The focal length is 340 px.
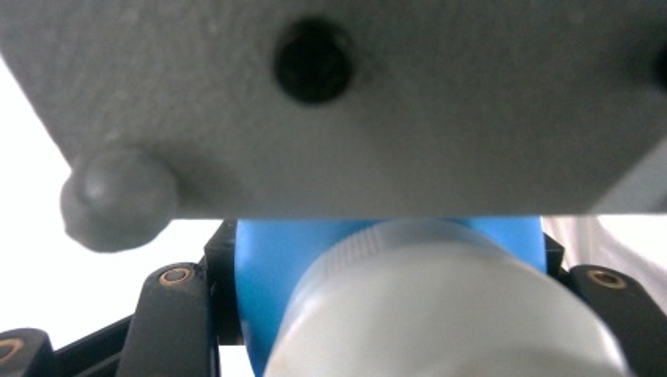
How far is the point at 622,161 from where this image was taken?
47 mm

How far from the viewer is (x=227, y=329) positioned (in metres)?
0.086

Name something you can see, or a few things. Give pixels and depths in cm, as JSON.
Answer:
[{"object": "plate", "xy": [394, 101], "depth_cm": 4.2}, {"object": "ribbed white cap", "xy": [439, 307], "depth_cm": 5.3}]

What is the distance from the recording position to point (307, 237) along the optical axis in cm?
7.4

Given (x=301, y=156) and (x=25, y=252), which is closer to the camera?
(x=301, y=156)

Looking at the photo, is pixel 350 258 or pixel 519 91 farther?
pixel 350 258

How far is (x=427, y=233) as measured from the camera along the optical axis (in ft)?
0.217

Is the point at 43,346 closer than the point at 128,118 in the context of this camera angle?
No

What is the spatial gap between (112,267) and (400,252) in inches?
13.38

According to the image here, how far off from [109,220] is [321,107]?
0.031m

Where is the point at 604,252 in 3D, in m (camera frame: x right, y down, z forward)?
(0.286, 0.067, 0.357)

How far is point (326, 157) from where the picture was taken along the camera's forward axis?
4.6 cm

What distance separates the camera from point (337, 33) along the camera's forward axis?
0.039 m

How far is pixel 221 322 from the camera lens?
0.283 ft

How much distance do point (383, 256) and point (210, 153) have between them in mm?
35

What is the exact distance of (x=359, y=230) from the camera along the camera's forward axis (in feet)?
0.236

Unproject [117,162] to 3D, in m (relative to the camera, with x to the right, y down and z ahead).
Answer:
(-0.028, -0.003, 0.044)

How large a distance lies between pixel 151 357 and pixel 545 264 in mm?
87
